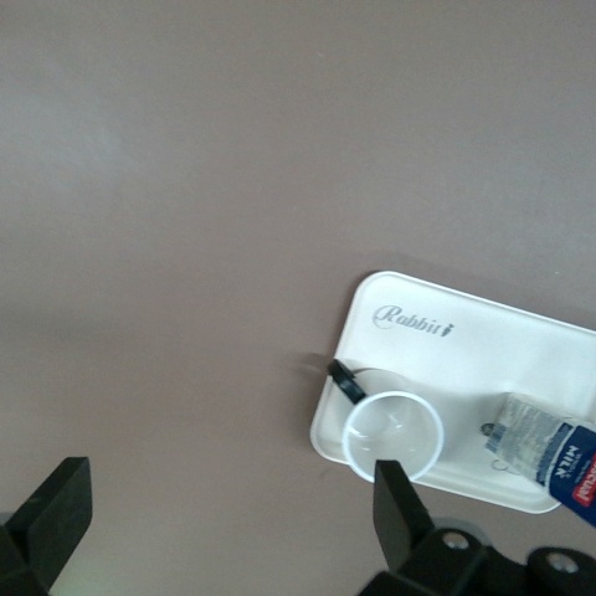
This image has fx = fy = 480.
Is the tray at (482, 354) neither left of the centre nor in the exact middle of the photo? yes
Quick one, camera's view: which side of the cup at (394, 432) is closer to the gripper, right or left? left
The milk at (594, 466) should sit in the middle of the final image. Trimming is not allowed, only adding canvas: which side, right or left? right
